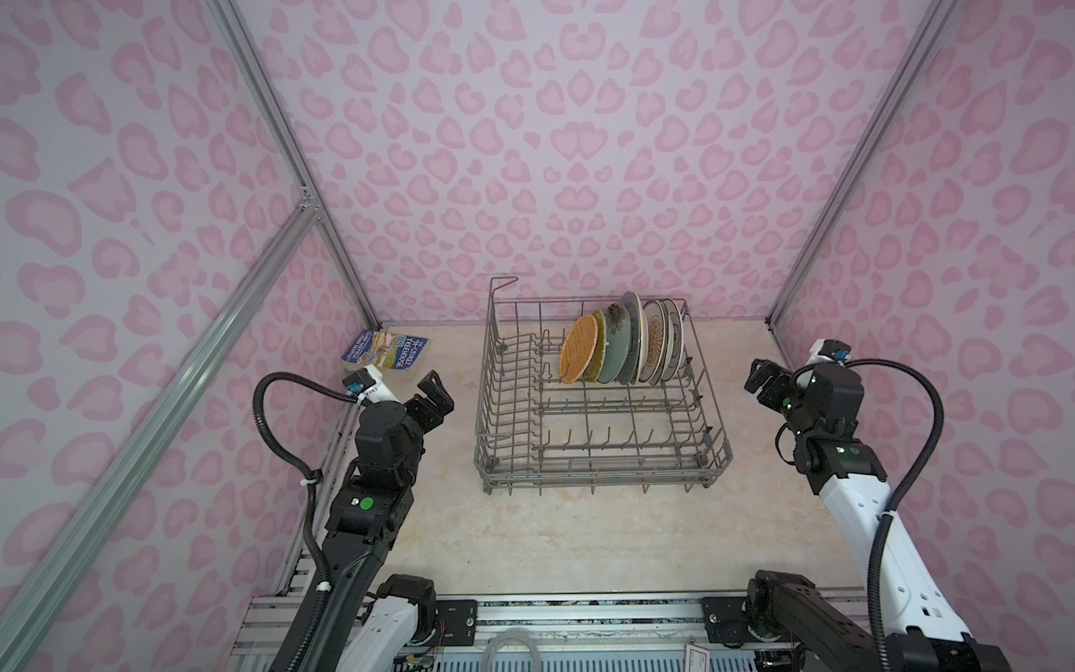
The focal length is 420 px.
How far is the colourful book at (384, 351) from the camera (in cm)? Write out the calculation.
Endpoints: (347, 346), (420, 356)
Actual size ~ 20.6 cm
Apparent size = sqrt((420 - 347)**2 + (356 - 346)**2) = 74 px
Distance from the camera = focal length * actual size / apparent size = 420 * 20.6 / 74 = 116.9 cm
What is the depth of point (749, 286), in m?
1.175
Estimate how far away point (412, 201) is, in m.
0.980
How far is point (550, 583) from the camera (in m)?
0.804
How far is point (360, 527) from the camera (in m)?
0.495
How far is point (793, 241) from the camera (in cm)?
106.6
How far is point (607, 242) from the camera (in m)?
1.072
